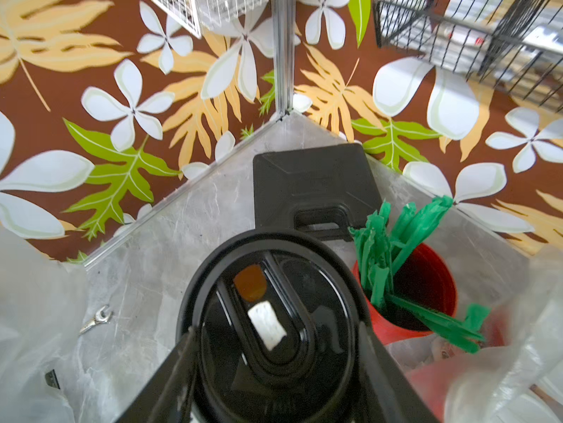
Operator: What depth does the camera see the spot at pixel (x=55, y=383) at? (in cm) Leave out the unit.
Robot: 35
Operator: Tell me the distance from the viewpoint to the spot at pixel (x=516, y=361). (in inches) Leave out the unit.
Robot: 7
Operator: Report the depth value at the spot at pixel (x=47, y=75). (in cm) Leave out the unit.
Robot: 29
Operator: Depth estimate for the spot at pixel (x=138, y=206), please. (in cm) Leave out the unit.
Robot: 53
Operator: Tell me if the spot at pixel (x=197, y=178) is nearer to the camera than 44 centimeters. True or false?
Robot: false
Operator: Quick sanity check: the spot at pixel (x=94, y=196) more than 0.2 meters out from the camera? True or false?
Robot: true
